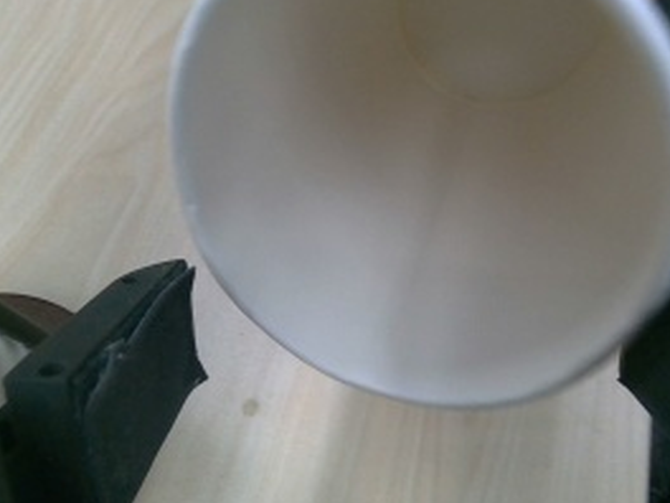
**Tell me the distance from the viewpoint to the point at <305, 156>. [millimeters] A rough figure will do. Write numbers in words.**
one hundred millimetres

**Is the point at <348, 438> in excess of 270 millimetres from the lens? (Y/N)**
N

**The point at <620, 494> or the point at <3, 179>, which one's closer?**
the point at <620, 494>

**What is the Euclidean distance between the point at <305, 156> and the point at <275, 125> in millimeters? A rough figure will do. Write numbers in words.**
nine millimetres

**How far are the point at <3, 179> and the point at <384, 483> from each other in millimeters? A rough figure will do. Write numbers in words.**
two hundred two millimetres

**Has the point at <384, 483> got more than 120 millimetres of space between it and the camera? (Y/N)**
Y

**What's the length of the vector from the point at <620, 494> to the point at <551, 405> in millimeters? A rough figure will do. Write numbers in words.**
thirty-eight millimetres

